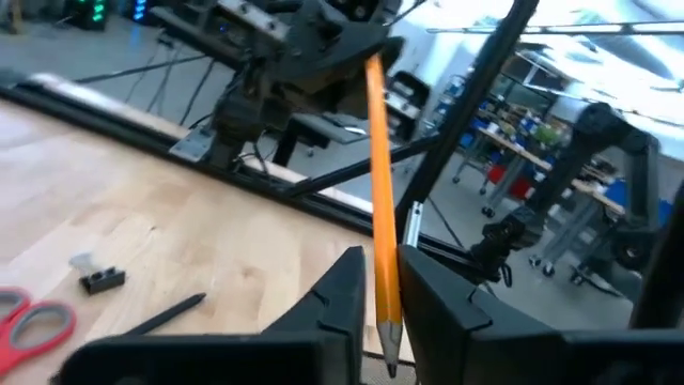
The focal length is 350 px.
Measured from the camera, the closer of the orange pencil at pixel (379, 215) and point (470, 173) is the orange pencil at pixel (379, 215).
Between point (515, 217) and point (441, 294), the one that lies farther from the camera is point (515, 217).
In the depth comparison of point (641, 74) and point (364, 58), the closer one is point (364, 58).
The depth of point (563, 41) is 4.735 metres.
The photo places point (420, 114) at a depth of 0.299 metres.
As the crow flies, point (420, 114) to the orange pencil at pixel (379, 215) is 0.208 metres.
